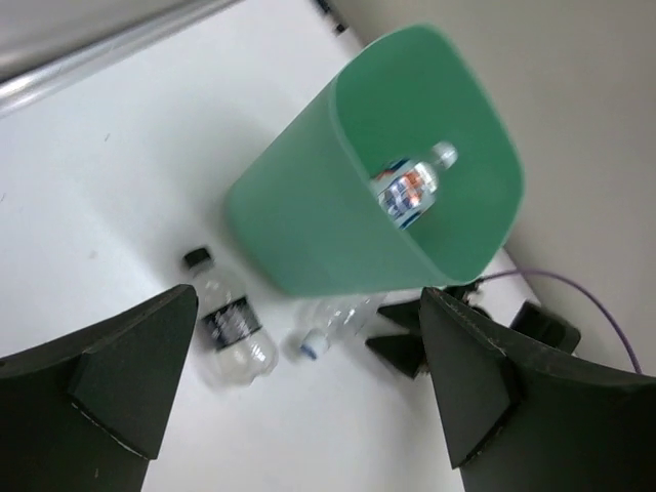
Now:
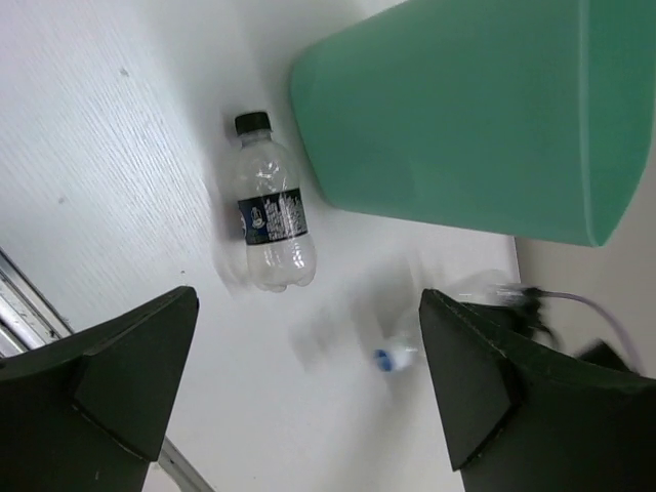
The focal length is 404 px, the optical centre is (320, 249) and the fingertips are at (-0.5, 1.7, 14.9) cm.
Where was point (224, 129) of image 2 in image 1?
[179, 266]
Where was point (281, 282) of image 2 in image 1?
[249, 376]
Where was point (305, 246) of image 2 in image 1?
[262, 340]
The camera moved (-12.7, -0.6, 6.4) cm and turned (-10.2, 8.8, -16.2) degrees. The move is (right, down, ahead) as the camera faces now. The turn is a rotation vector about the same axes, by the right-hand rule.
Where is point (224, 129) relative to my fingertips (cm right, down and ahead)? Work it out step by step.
In image 1: (179, 266)
Lens distortion: small
Corrected for the turn = (179, 266) rotated by (10.2, -8.8, 16.2) degrees = (114, 140)
Parallax in x = 114 - 224 = -110 px
Pixels from centre = 114 - 320 = -206 px
Depth = (focal length × move right - pixels from centre × move ahead) / parallax = (404 × (-12.7) - (-206) × 6.4) / (-110) = (-5130.8 - (-1318.4)) / (-110) = -3812.4 / (-110) = 34.7 cm
Right of the camera = (x - centre x) × depth / focal length = (224 - 320) × 34.7 / 404 = -8.2 cm
Down from the camera = (y - centre y) × depth / focal length = (129 - 249) × 34.7 / 404 = -10.3 cm
Offset = (right, down, depth) - fingertips = (-8.2, -10.3, 34.7) - (-0.5, 1.7, 14.9) = (-7.7, -12.0, 19.8) cm
If I closed now, would that point be between the fingertips? no
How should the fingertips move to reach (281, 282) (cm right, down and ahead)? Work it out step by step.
In image 1: (249, 376)
Lens distortion: small
Corrected for the turn = (249, 376) rotated by (10.2, -8.8, 16.2) degrees = (164, 272)
Parallax in x = 164 - 281 = -117 px
Pixels from centre = 164 - 320 = -156 px
Depth = (focal length × move right - pixels from centre × move ahead) / parallax = (404 × (-12.7) - (-156) × 6.4) / (-117) = (-5130.8 - (-998.4)) / (-117) = -4132.4 / (-117) = 35.3 cm
Right of the camera = (x - centre x) × depth / focal length = (281 - 320) × 35.3 / 404 = -3.4 cm
Down from the camera = (y - centre y) × depth / focal length = (282 - 249) × 35.3 / 404 = 2.9 cm
Offset = (right, down, depth) - fingertips = (-3.4, 2.9, 35.3) - (-0.5, 1.7, 14.9) = (-2.9, 1.2, 20.4) cm
If I closed now, would that point be between the fingertips? no
